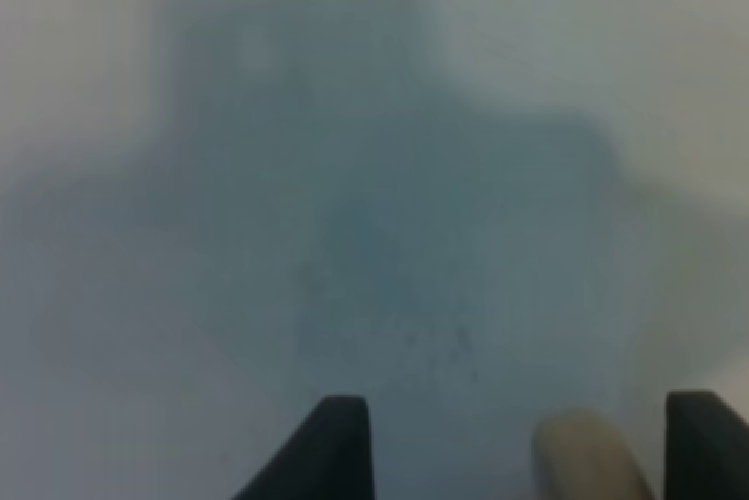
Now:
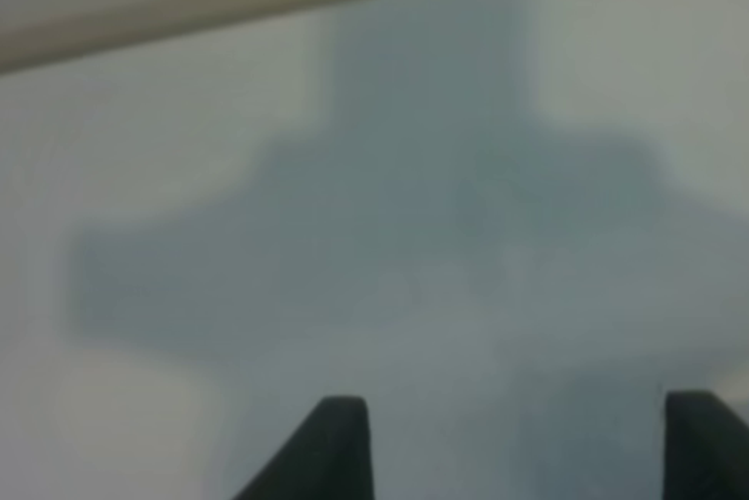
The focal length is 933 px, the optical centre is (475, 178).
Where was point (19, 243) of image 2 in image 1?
out of view
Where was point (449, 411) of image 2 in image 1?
[233, 329]
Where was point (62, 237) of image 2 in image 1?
out of view
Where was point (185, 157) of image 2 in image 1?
out of view
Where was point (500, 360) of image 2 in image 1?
[299, 272]
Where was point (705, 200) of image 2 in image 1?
[547, 105]
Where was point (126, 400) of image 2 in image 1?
out of view
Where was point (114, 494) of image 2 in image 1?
out of view
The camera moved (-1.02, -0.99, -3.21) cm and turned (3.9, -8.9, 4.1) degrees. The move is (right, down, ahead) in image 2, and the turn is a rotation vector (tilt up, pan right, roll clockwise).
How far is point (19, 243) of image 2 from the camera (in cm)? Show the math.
Same point in image 1: out of view, so can't triangulate
Depth ~ 24.7 cm
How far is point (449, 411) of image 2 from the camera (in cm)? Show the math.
Same point in image 1: (233, 329)
Lens distortion: small
With the camera's turn undone = (233, 329) rotated by (-3.9, 8.9, -4.1) degrees = (394, 402)
Shift in x = 394 - 449 = -55 px
Pixels from centre = 394 - 475 = -81 px
Depth = (focal length * move right - pixels from centre * move ahead) / shift = (933 * (-1.02) - (-81) * (-3.21)) / (-55) = (-951.66 - 260.01) / (-55) = -1211.67 / (-55) = 22.0 cm
